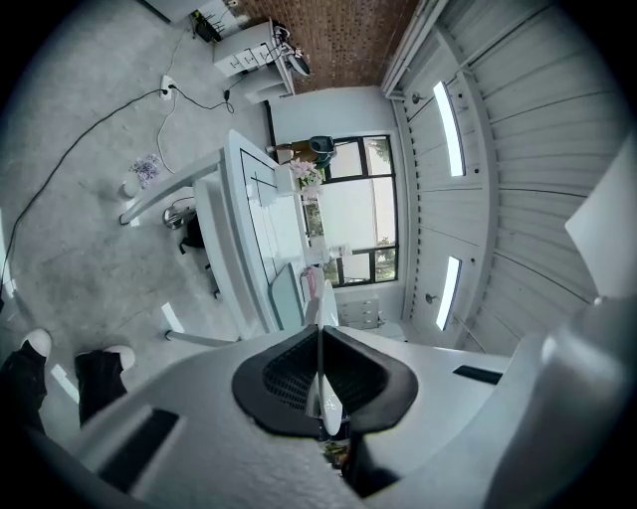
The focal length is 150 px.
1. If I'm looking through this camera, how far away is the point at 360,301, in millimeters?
Approximately 3174 millimeters.
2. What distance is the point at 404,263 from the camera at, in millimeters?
Approximately 3364 millimeters.
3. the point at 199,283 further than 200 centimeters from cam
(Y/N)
N.
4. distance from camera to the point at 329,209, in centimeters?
Approximately 334.7 centimeters.
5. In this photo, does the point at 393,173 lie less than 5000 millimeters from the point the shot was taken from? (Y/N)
Y.
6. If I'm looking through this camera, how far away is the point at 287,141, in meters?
Approximately 2.735 meters.
